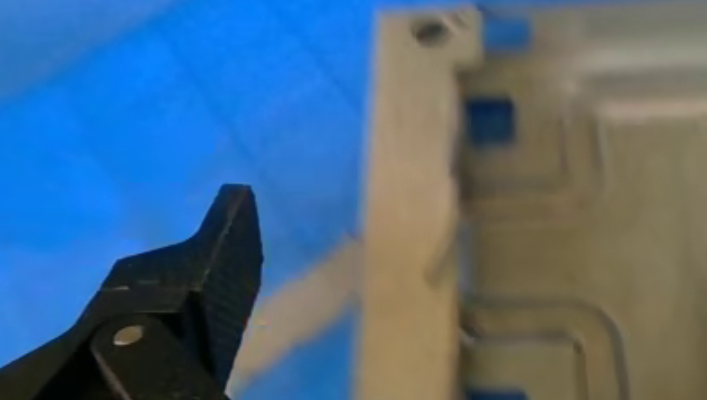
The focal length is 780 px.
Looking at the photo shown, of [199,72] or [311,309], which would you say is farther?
[199,72]

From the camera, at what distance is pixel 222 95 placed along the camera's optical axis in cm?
28.3

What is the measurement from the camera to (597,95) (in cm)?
23.8

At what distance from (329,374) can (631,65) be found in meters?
0.130

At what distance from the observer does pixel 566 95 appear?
240mm

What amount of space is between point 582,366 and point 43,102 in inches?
8.62

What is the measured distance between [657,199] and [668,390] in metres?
0.057

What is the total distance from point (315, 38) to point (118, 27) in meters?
0.081

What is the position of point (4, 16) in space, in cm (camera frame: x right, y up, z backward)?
(-12.4, 6.6, -28.7)

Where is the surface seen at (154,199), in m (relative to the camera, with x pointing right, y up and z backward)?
(-0.065, 0.001, -0.266)

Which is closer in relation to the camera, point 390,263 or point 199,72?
point 390,263

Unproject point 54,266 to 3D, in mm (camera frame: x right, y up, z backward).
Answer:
(-96, -21, -262)

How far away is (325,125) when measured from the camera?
0.869 ft

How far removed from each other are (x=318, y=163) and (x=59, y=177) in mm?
94

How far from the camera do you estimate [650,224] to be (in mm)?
213

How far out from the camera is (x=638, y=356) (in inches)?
7.67

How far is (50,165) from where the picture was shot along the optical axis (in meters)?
0.285

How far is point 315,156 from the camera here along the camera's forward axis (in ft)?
0.851

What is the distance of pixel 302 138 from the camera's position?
0.869 feet

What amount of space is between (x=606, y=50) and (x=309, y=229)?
0.354ft
